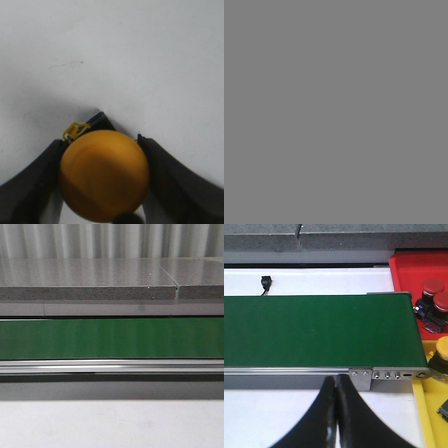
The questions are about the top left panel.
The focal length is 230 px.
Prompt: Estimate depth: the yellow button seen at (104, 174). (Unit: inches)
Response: 3.8 in.

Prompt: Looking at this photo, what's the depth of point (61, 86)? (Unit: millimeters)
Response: 164 mm.

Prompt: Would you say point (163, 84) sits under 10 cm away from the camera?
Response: No.

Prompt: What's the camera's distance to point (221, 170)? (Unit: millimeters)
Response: 193 mm.

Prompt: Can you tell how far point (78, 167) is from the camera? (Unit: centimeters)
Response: 9.6 cm.

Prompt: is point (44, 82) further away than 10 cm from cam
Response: Yes.

